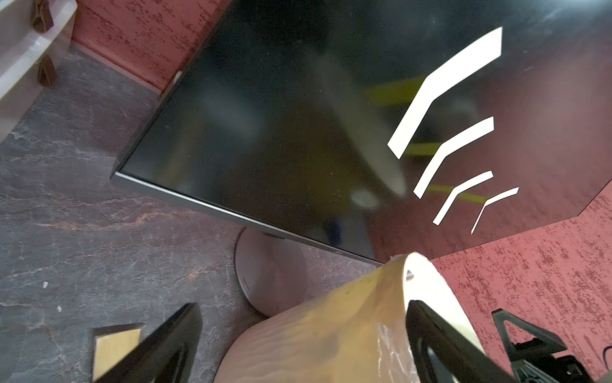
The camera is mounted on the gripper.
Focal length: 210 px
Shift the hand to face the narrow yellow sticky note @ (115, 345): how much over and up or down? 214 mm left and 169 mm down
How far away along the pointing direction is the narrow yellow sticky note @ (115, 345) from the gripper fingertips? 80 mm
